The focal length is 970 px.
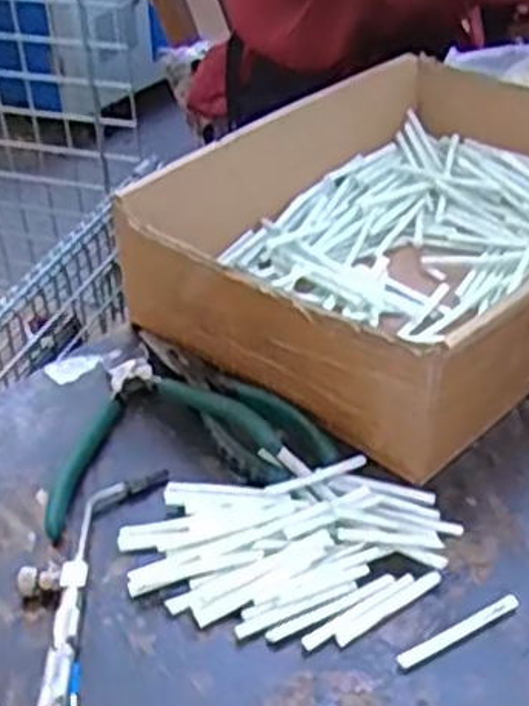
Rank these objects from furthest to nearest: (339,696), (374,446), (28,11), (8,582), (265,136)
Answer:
(28,11)
(265,136)
(374,446)
(8,582)
(339,696)

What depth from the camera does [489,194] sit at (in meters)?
0.703

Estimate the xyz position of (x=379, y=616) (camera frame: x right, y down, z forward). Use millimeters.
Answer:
(52, 121, 440)

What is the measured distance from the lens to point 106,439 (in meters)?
0.542

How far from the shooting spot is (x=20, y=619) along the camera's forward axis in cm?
44.0

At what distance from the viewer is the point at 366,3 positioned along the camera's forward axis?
3.173 feet

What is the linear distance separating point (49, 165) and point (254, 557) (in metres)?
1.047

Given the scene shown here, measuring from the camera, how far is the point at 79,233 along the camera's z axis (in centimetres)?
110.5

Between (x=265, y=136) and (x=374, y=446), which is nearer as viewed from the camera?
(x=374, y=446)

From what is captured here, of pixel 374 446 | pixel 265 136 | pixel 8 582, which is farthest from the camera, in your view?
pixel 265 136

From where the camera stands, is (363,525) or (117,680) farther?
(363,525)

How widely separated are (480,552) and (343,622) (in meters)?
0.080

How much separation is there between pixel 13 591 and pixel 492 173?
458 millimetres

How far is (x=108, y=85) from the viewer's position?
49.58 inches

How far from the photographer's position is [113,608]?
0.445 meters

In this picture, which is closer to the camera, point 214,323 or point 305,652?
point 305,652

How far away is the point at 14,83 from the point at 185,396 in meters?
0.865

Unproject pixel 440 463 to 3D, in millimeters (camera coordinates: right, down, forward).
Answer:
(92, 58, 505)

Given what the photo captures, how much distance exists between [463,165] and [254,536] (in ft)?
1.241

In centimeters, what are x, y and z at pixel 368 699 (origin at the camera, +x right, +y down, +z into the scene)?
(4.4, 14.7, 40.7)

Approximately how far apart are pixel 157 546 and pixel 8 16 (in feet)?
3.109

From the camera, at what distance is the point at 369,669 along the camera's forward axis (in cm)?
41.8

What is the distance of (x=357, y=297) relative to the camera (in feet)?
2.020
